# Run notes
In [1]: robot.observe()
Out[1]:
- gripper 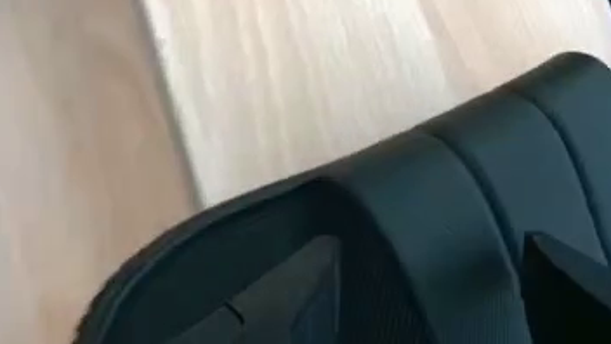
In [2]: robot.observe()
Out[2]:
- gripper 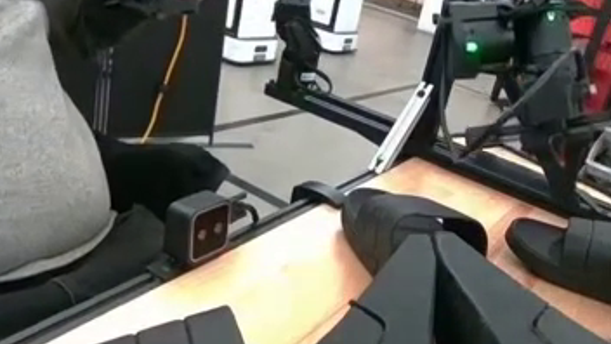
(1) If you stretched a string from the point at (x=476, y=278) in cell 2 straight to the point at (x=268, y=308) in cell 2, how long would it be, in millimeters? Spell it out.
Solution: Three hundred sixty-four millimetres.
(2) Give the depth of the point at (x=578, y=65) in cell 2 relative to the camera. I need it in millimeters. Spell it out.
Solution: Five hundred fifteen millimetres.
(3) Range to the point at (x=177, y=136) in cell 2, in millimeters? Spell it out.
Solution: Two thousand five hundred fourteen millimetres.
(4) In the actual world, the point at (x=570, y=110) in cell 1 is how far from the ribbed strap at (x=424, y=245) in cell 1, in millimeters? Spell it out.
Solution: Fifty-seven millimetres.
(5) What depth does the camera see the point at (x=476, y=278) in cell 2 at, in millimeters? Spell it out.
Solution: Eighty millimetres.
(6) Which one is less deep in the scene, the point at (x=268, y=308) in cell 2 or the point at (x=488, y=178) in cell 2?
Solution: The point at (x=268, y=308) in cell 2.
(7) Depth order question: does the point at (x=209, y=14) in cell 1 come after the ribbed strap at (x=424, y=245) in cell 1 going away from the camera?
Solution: Yes.
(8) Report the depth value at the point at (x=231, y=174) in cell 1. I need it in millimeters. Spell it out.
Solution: One hundred forty-eight millimetres.
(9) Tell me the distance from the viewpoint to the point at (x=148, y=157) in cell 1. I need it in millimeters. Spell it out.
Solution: Two hundred ninety millimetres.
